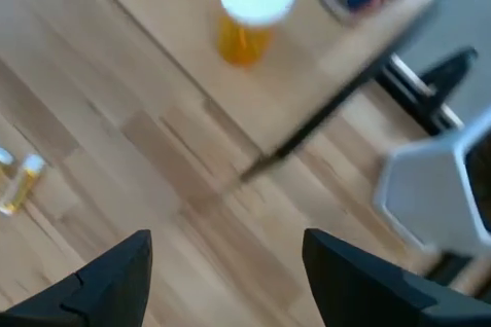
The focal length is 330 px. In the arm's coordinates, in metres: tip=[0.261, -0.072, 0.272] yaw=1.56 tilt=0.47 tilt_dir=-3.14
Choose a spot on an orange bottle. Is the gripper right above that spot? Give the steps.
Orange bottle: pixel (252, 15)
Spot straight below the gripper: (212, 228)
Offset right in the picture ≈ 0.018 m
Offset up in the picture ≈ 0.124 m
Picture right, in the arm's axes = (cos(yaw), sin(yaw)) = (cos(1.56), sin(1.56)) = (0.011, 1.000)
Picture up, in the arm's axes = (-sin(yaw), cos(yaw)) = (-1.000, 0.011)
Move = offset right · picture right + offset up · picture up = 0.018 · (0.011, 1.000) + 0.124 · (-1.000, 0.011) = (-0.124, 0.019) m
New position = tip + move = (0.261, -0.072) + (-0.124, 0.019) = (0.137, -0.053) m
Distance to move = √((-0.124)² + 0.019²) = 0.125 m
Lined up (within 0.02 m)? 0.125 ≥ 0.02, so no
